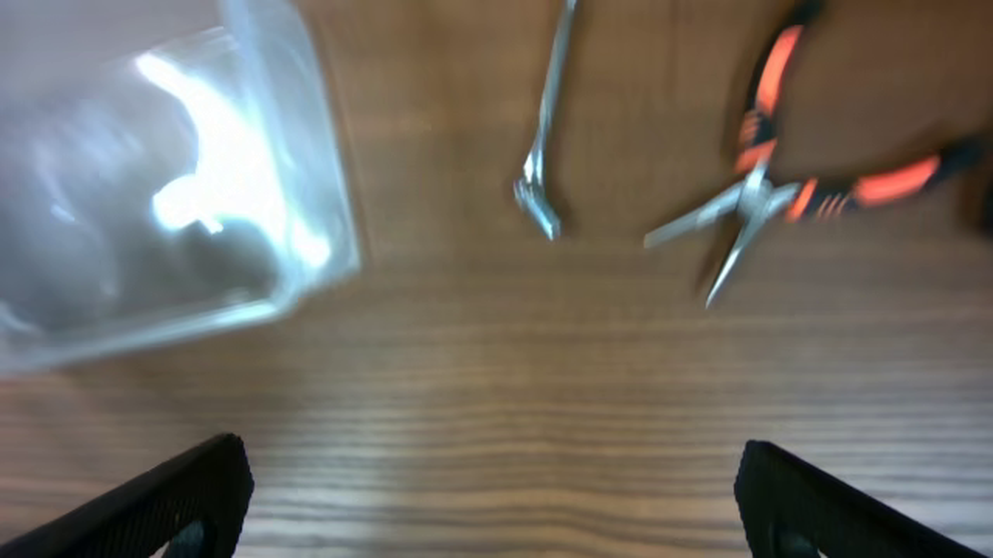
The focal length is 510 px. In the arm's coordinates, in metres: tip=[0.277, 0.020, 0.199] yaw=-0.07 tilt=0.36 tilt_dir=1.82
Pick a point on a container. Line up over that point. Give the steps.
Container: pixel (177, 227)
Going straight down, the gripper lands at: (535, 307)
Offset right in the image ≈ -0.234 m
Offset up in the image ≈ 0.047 m
Image right, in the arm's axes = (cos(yaw), sin(yaw)) = (cos(-0.07), sin(-0.07)) = (0.998, -0.070)
Image up, in the arm's axes = (-sin(yaw), cos(yaw)) = (0.070, 0.998)
Move = offset right × image right + offset up × image up = -0.234 × (0.998, -0.070) + 0.047 × (0.070, 0.998) = (-0.230, 0.063) m
Goal = tip + move = (0.277, 0.020) + (-0.230, 0.063) = (0.047, 0.083) m
Length of the move = √((-0.230)² + 0.063²) = 0.238 m
Lined up already (within 0.02 m)? 0.238 ≥ 0.02, so no
